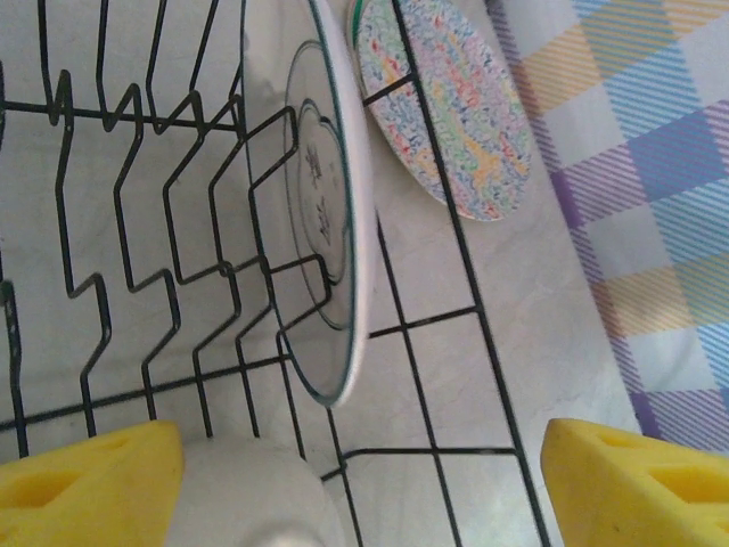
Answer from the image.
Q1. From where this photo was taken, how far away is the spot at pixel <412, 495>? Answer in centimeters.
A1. I'd say 33.1 centimeters.

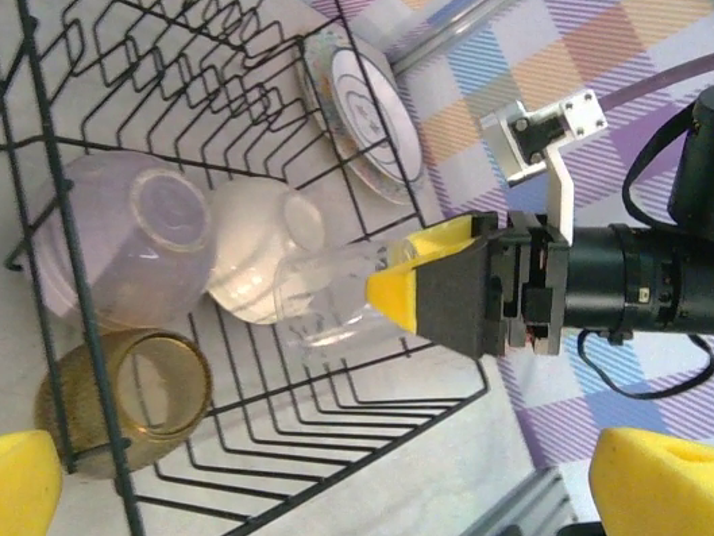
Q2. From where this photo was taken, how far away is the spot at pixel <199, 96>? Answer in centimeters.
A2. I'd say 47.6 centimeters.

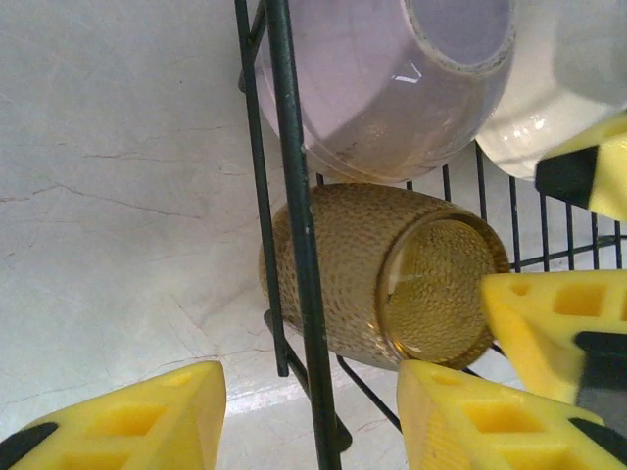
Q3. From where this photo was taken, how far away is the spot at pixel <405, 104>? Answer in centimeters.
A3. I'd say 12.9 centimeters.

